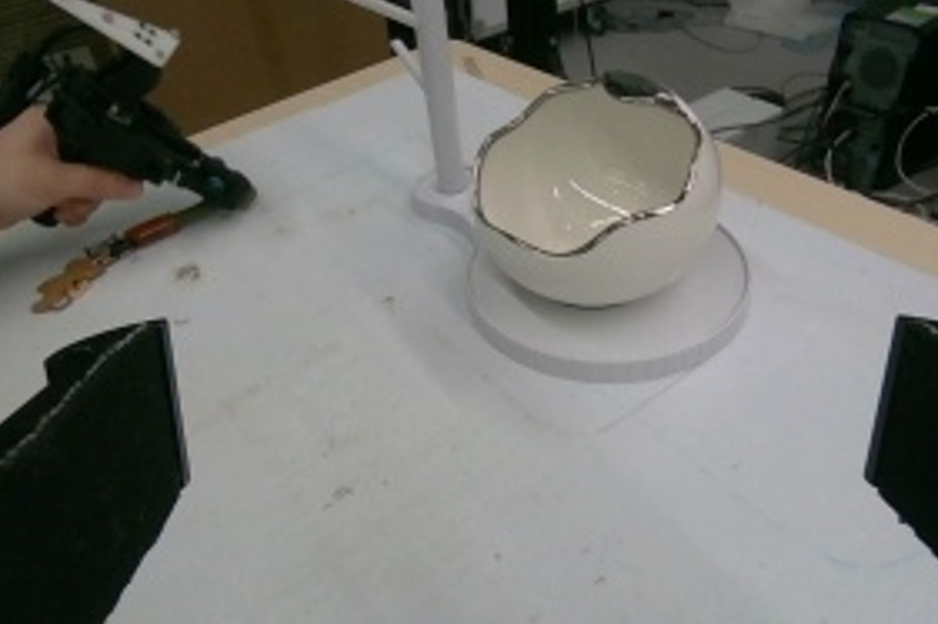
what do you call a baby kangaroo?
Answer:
a joey
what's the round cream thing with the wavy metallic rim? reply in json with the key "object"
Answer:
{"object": "bowl"}
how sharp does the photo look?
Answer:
it's a bit soft and grainy, without much fine detail.
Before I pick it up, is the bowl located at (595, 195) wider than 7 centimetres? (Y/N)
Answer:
Y
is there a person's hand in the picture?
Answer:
yes, part of a hand is visible at the left edge.
